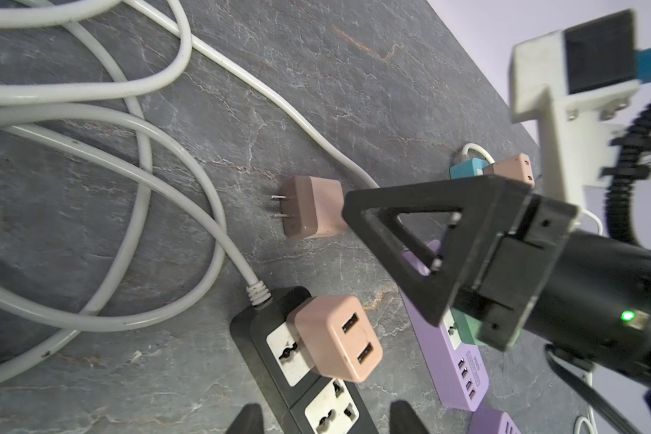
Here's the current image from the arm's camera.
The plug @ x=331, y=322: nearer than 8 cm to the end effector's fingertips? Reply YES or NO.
YES.
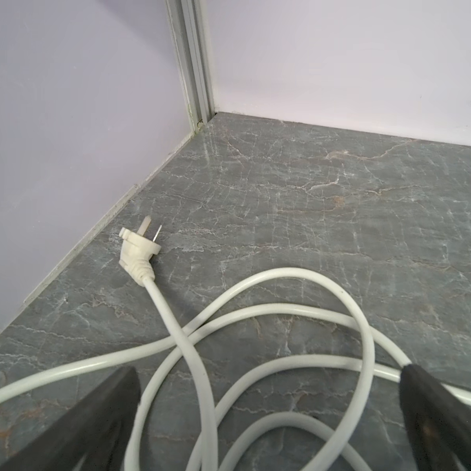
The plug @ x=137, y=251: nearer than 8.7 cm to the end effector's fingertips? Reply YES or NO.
NO.
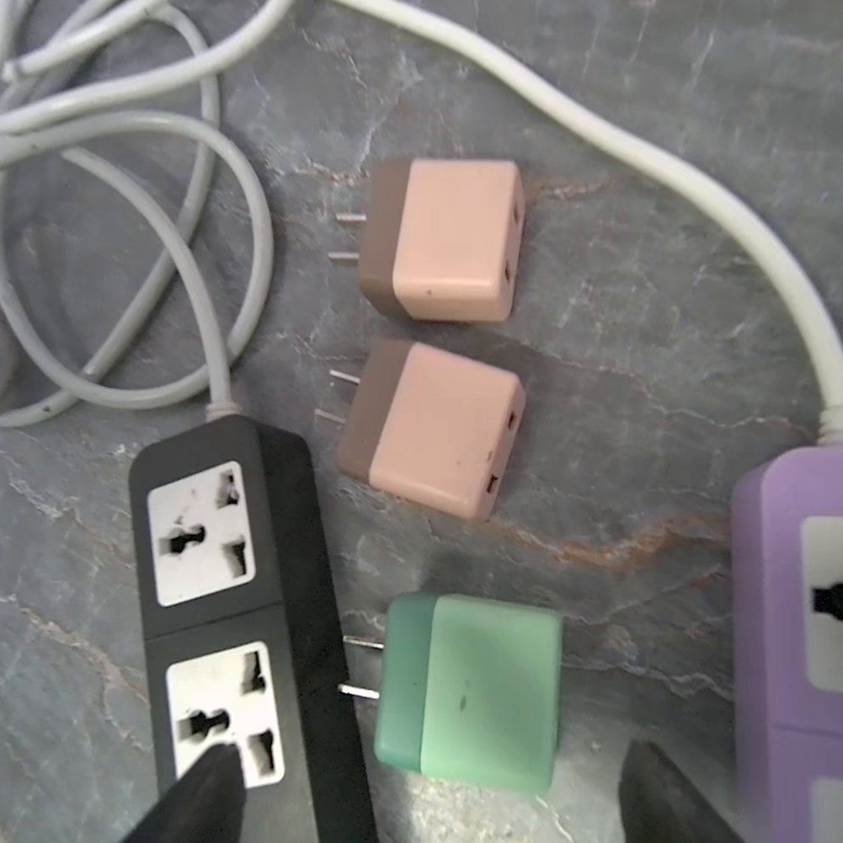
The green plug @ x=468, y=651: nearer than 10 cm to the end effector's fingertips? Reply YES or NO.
YES.
